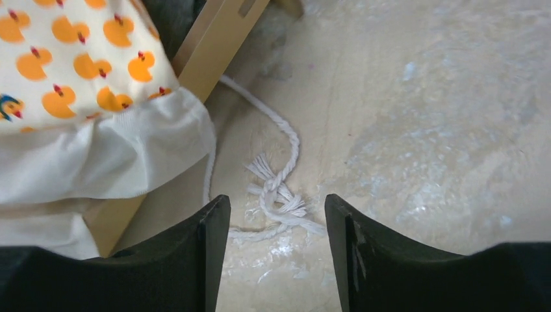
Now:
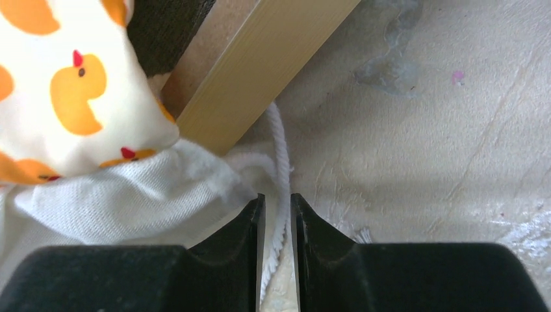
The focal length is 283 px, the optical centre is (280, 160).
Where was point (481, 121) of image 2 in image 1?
[327, 87]
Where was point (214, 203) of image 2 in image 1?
[195, 124]
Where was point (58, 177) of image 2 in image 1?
[128, 106]
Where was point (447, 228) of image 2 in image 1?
[326, 150]
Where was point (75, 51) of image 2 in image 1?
[138, 51]
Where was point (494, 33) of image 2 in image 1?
[321, 43]
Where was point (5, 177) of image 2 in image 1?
[107, 106]
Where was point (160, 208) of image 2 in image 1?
[172, 122]
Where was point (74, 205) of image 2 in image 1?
[135, 119]
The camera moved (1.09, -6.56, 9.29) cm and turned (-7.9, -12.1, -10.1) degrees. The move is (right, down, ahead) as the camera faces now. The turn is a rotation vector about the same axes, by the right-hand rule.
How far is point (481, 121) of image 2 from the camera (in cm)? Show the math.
Same point in image 1: (327, 87)
Lens distortion: small
Corrected for the turn = (327, 87) rotated by (7.9, 12.1, 10.1) degrees = (413, 53)
Disparity in x = 413 - 481 = -68 px
Pixels from centre = 413 - 280 = 133 px
Depth = (focal length * move right - pixels from centre * move ahead) / disparity = (283 * 1.09 - 133 * 9.29) / (-68) = (308.47 - 1235.57) / (-68) = -927.1 / (-68) = 13.6 cm
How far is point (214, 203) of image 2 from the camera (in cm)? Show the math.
Same point in image 1: (195, 124)
Lens distortion: small
Corrected for the turn = (195, 124) rotated by (7.9, 12.1, 10.1) degrees = (266, 76)
Disparity in y = 76 - 203 = -127 px
Pixels from centre = 76 - 160 = -84 px
Depth = (focal length * move down - pixels from centre * move ahead) / disparity = (283 * (-6.56) - (-84) * 9.29) / (-127) = (-1856.48 - (-780.36)) / (-127) = -1076.12 / (-127) = 8.5 cm
